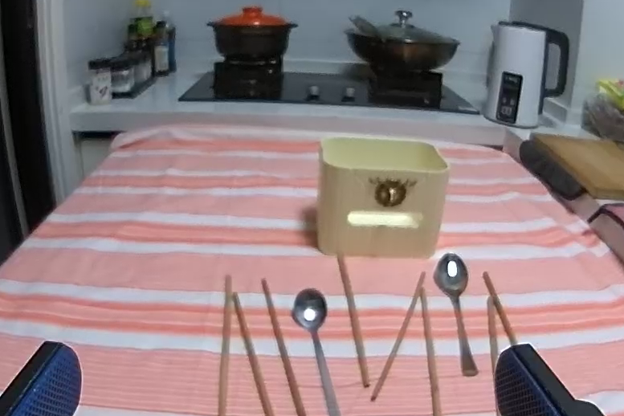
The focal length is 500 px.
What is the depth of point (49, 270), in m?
0.58
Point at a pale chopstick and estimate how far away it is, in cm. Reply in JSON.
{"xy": [282, 347], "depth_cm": 47.5}
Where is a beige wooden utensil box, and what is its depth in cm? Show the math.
Pixel: (380, 194)
Edges: (318, 194), (444, 200)
Size in the image = √((444 - 318)² + (200 - 194)²) = 126 px
Actual size ≈ 16.1 cm
Distance from the camera = focal length × actual size / size in the image = 500 × 16.1 / 126 = 63.9 cm
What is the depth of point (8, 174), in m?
1.10
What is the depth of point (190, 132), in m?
1.05
